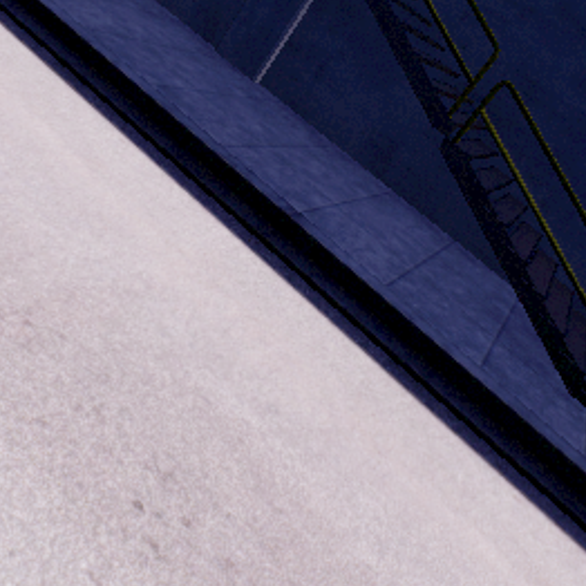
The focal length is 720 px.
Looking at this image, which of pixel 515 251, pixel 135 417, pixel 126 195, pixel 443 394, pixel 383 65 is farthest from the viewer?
pixel 383 65

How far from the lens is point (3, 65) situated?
692 centimetres

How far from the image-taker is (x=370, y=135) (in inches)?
459

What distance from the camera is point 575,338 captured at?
9595 millimetres

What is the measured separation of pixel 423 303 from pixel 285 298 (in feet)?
6.82

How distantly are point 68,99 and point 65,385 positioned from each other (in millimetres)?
4240

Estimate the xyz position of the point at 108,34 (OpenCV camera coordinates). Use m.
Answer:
(-2.47, -3.46, 9.06)

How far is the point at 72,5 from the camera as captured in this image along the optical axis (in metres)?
9.13

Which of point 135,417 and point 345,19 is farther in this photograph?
point 345,19

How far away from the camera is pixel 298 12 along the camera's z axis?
11.5 meters

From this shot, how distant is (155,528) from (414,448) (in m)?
2.83

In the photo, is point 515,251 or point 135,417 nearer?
point 135,417

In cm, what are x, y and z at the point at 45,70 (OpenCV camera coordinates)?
(-274, -247, 752)

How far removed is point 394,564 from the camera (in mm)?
4717

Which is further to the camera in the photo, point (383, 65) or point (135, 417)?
point (383, 65)

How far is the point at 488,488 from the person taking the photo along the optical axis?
627cm

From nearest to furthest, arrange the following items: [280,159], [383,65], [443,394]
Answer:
1. [443,394]
2. [280,159]
3. [383,65]

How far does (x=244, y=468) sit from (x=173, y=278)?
5.99 feet

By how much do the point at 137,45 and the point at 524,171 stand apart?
19.8 ft

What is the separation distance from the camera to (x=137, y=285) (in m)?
5.33

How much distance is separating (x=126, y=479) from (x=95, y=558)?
0.52 m

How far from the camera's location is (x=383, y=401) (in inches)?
249

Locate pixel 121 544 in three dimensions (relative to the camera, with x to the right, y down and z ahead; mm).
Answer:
(-822, 1167, 3530)
